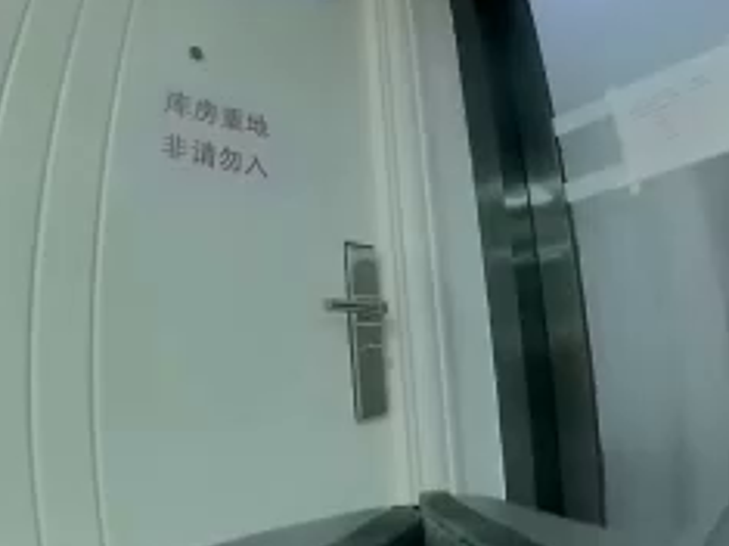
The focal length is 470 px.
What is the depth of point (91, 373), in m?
0.540
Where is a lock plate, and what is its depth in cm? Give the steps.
Location: (364, 333)
Endpoints: (354, 243), (360, 420)
Apparent size = sqrt((360 - 354)**2 + (420 - 243)**2) = 177 px
Actual size ~ 33.8 cm
Distance from the camera = focal length * actual size / apparent size = 470 * 33.8 / 177 = 89.8 cm
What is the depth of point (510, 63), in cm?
126.7
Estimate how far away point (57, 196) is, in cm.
54.3
